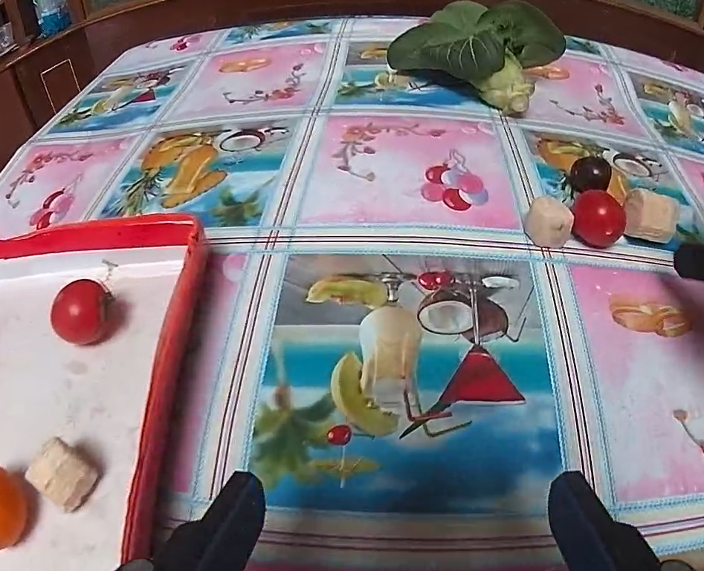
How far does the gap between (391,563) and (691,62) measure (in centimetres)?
145.3

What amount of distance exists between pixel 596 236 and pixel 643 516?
0.472ft

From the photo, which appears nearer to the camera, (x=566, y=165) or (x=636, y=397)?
(x=636, y=397)

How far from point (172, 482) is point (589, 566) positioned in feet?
0.492

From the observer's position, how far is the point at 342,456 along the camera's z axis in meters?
0.162

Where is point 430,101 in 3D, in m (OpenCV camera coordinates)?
(0.059, -0.151, 0.346)

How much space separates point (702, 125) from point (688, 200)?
0.180 metres

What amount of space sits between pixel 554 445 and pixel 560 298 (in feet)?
0.252

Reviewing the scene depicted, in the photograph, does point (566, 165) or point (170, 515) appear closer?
point (170, 515)

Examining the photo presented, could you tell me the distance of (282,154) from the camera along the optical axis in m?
0.299

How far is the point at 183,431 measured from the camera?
0.565ft

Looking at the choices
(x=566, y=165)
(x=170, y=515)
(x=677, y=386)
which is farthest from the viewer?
(x=566, y=165)

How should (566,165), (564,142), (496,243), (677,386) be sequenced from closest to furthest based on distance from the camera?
(677,386)
(496,243)
(566,165)
(564,142)

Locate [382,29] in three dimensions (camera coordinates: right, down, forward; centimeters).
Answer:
(2.4, -27.5, 43.1)

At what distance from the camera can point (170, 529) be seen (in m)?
0.145

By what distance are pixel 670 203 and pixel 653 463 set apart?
153 mm

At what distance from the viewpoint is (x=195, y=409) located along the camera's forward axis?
0.586 feet

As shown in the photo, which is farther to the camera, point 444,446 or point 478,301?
point 478,301

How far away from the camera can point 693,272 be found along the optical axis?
172 millimetres

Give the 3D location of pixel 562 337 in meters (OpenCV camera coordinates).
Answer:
(0.095, 0.022, 0.191)

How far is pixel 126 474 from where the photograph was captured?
0.157 meters

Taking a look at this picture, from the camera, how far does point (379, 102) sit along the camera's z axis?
347mm

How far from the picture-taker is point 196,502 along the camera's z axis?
15.2cm
